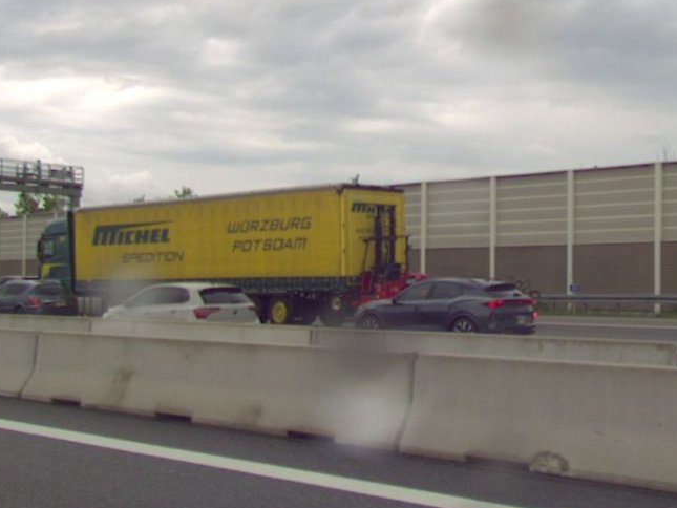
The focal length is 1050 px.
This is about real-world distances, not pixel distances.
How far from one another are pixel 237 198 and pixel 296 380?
74.0 feet

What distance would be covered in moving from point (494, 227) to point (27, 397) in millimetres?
34871

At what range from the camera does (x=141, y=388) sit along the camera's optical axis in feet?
36.6

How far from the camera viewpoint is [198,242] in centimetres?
3311

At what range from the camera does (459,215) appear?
4709cm

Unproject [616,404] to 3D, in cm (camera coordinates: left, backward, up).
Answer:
(-196, -724, -103)

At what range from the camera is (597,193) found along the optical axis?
138ft

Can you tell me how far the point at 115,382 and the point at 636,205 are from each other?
107ft

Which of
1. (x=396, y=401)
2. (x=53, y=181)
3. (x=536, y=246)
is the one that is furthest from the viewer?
(x=53, y=181)

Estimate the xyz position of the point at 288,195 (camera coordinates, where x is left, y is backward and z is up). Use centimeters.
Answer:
(142, -3023, 162)

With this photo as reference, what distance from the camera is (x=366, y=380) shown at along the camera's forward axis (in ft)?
29.3

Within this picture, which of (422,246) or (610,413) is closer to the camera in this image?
(610,413)

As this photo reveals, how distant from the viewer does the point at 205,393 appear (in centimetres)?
1037

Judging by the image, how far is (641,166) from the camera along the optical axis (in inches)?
1601

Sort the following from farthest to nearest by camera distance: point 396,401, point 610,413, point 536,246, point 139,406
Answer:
point 536,246 → point 139,406 → point 396,401 → point 610,413

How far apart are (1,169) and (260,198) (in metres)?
34.9

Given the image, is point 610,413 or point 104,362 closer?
point 610,413

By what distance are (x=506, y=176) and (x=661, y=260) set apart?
8.30m

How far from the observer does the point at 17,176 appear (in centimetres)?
6199

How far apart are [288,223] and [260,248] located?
139 cm

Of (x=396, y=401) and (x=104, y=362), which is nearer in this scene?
(x=396, y=401)

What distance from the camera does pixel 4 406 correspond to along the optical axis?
39.7 ft

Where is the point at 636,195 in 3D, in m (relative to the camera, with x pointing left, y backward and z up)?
(-11.84, -40.83, 2.24)
